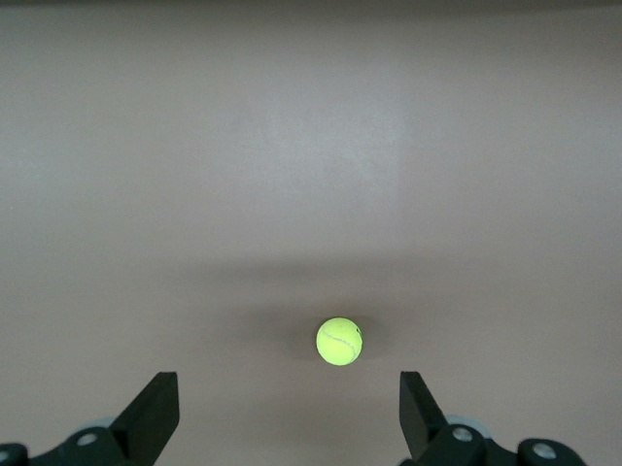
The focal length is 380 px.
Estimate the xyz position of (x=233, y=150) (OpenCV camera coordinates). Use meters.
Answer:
(-0.100, -0.107, 0.466)

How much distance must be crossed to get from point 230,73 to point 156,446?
0.427 metres

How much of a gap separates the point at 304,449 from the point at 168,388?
1.500ft

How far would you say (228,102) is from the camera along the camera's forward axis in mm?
460

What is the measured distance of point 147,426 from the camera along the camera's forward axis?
0.123 meters

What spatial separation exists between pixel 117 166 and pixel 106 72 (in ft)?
0.374

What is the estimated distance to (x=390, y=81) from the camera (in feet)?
1.482

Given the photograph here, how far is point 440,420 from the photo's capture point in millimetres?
114

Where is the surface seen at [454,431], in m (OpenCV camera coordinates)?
(0.039, 0.054, 0.104)

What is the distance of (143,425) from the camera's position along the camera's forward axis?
0.119m

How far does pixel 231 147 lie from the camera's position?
0.466 meters

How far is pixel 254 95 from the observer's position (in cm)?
45.8

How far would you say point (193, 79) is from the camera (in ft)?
1.498

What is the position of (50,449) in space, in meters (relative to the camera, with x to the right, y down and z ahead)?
(-0.366, 0.294, 0.518)

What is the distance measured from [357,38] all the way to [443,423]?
44.7 centimetres

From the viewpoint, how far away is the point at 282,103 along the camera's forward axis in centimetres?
45.9
